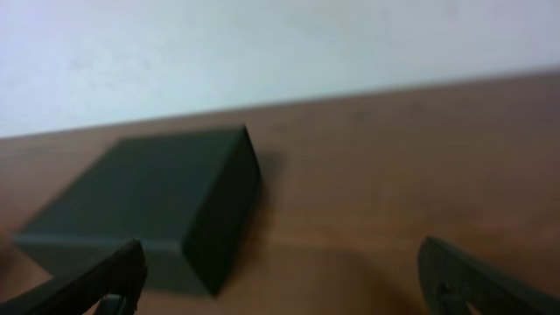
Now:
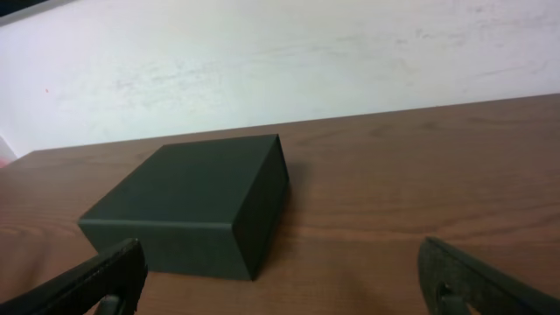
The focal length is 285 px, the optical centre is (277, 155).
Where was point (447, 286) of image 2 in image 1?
on the gripper
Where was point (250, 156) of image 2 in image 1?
[212, 153]
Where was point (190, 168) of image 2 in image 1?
[145, 169]
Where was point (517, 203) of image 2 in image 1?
[506, 198]
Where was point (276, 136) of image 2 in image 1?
[243, 127]
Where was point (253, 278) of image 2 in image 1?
[214, 295]
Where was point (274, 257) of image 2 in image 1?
[240, 268]
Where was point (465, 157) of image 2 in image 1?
[451, 143]
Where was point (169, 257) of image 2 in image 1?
hidden
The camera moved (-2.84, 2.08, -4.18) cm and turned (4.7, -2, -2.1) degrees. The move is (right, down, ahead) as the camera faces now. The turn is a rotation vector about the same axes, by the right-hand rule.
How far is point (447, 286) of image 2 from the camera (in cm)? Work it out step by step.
In image 1: it moves with the camera, so can't triangulate
Estimated depth ≈ 8.0 cm
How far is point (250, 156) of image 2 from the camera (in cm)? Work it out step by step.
In image 1: (212, 153)
Lens distortion: small
Corrected for the turn = (212, 153) rotated by (-4.7, 2, 2.1) degrees = (222, 174)
Parallax in x = 222 - 250 = -28 px
Pixels from centre = 222 - 277 = -55 px
Depth = (focal length × move right - pixels from centre × move ahead) / parallax = (285 × (-2.84) - (-55) × (-4.18)) / (-28) = (-809.4 - 229.9) / (-28) = -1039.3 / (-28) = 37.1 cm
